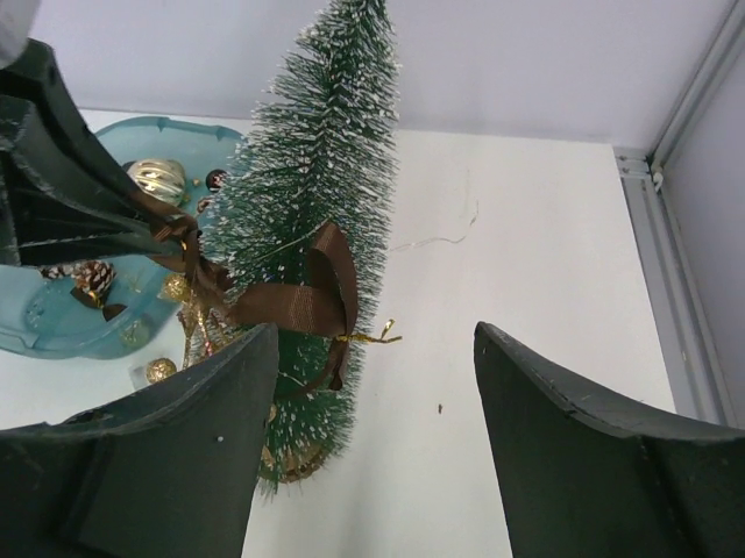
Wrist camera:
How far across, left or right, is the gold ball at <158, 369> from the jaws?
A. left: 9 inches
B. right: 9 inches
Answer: A
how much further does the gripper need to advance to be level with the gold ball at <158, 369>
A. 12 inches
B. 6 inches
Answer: B
